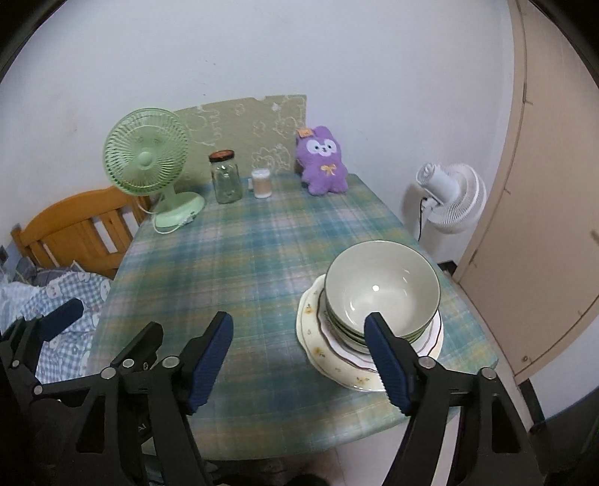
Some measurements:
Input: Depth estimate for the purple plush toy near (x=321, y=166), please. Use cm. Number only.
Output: 61.3
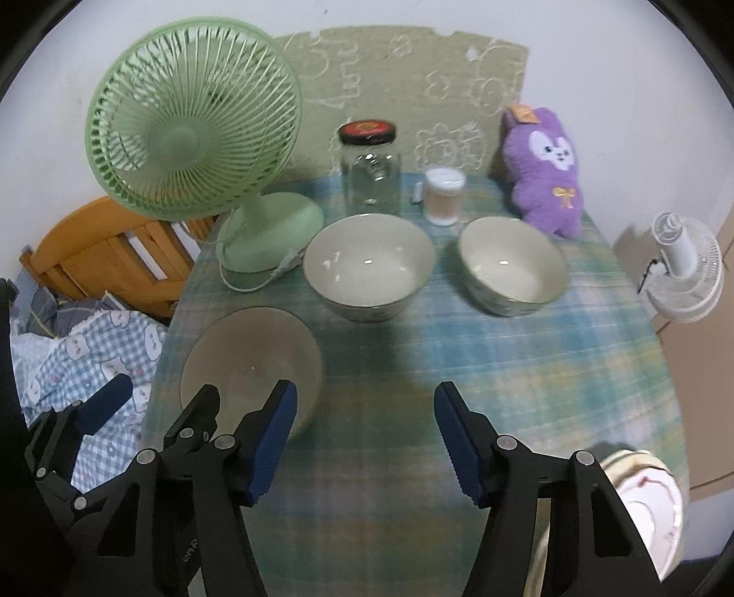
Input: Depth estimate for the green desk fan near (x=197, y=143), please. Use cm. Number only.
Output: 16.9
